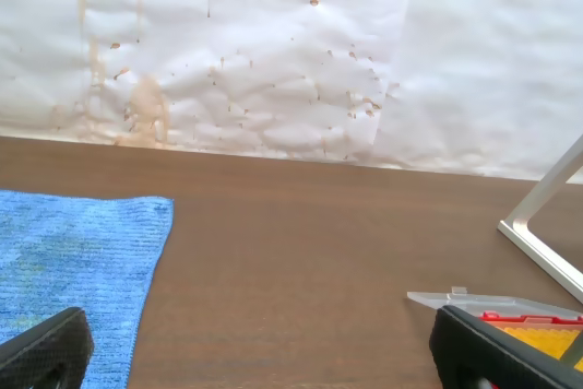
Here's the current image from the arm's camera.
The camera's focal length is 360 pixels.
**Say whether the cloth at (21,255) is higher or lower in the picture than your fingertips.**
Higher

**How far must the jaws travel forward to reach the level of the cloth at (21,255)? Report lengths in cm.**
Approximately 19.6 cm

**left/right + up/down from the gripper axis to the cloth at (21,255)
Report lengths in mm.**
239 mm to the left / 129 mm down

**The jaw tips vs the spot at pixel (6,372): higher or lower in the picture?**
Higher

